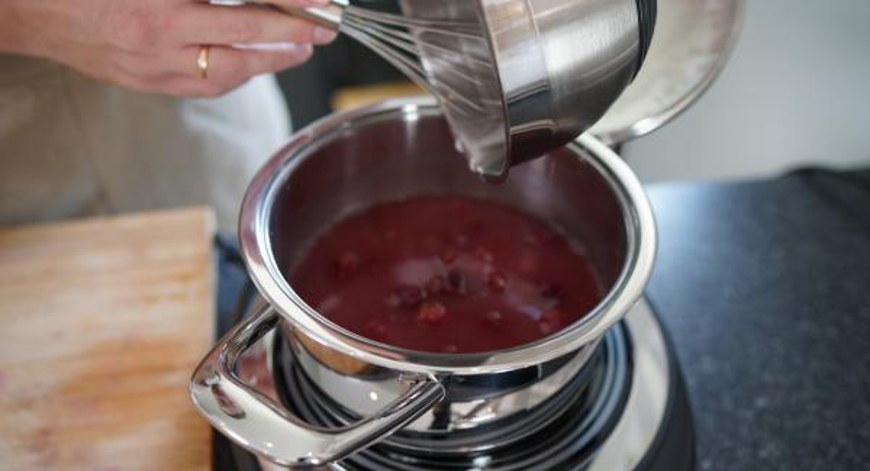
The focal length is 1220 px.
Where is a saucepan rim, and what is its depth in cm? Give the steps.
Position in the image: (419, 358)
Edges: (239, 234), (648, 277)
Apparent size = sqrt((648 - 239)^2 + (277 - 234)^2) = 411 px
Physical size: about 20.5 cm
Depth = focal length * physical size / apparent size = 1220 * 20.5 / 411 = 60.9 cm
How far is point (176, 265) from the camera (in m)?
0.789
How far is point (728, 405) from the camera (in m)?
0.746
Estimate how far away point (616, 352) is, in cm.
69.0
